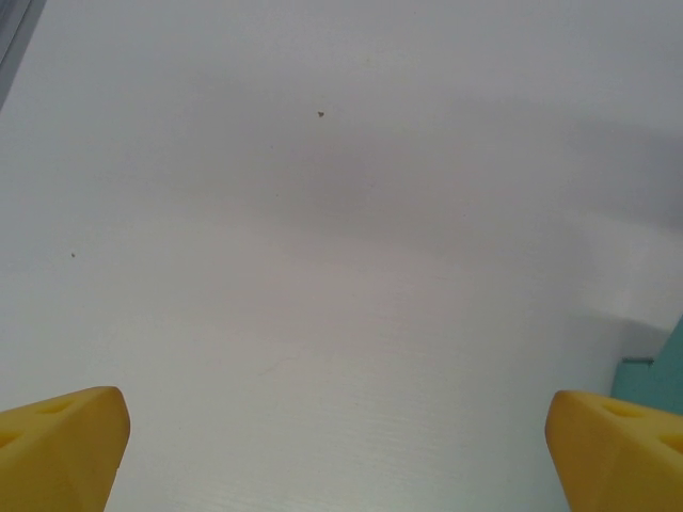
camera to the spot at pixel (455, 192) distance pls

28.7 centimetres or so.

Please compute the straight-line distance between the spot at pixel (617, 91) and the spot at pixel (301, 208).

Around 24.9 centimetres.

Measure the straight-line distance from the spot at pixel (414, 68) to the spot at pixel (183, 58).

They're about 16.9 centimetres apart.

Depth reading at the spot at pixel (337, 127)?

Roughly 29.4 centimetres.

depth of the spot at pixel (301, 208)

That's 28.1 centimetres.

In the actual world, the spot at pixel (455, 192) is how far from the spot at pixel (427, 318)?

About 8.9 centimetres apart.

